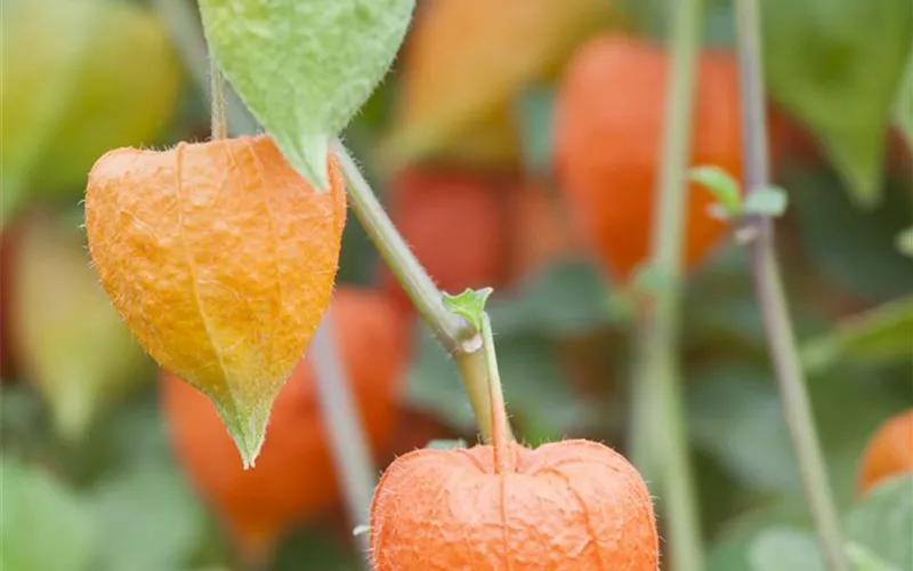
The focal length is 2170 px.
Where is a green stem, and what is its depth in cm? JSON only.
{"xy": [422, 291], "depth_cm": 38.0}
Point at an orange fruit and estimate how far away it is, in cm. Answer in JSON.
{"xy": [218, 265], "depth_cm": 34.6}
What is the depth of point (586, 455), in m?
0.367
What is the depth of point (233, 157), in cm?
34.8
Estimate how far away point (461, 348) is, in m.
0.387
